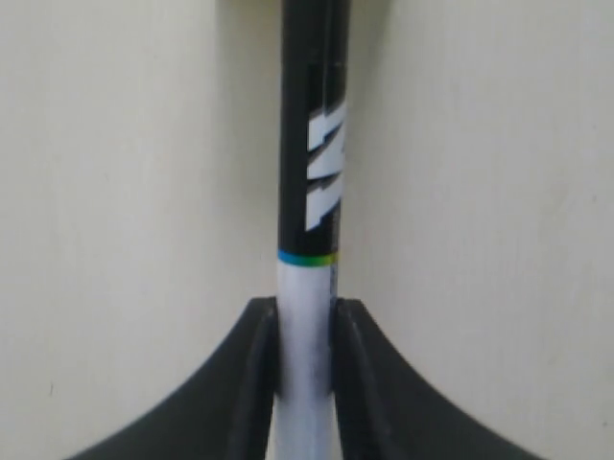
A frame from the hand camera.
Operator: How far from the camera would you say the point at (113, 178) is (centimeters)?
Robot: 18 cm.
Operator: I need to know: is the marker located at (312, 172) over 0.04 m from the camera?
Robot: Yes.
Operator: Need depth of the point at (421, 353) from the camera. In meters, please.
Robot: 0.15 m.
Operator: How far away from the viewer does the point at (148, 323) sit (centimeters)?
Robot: 19 cm.
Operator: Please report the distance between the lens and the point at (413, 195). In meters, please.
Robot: 0.15 m.
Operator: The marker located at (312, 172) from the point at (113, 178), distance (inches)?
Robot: 5 in.
